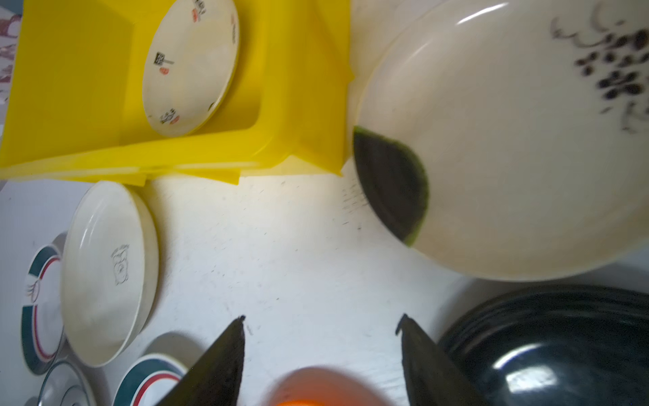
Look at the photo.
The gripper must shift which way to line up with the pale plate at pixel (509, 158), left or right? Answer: Right
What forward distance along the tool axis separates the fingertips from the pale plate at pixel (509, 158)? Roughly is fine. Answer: 6 cm
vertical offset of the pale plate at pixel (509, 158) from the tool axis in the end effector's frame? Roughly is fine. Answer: Up: 5 cm
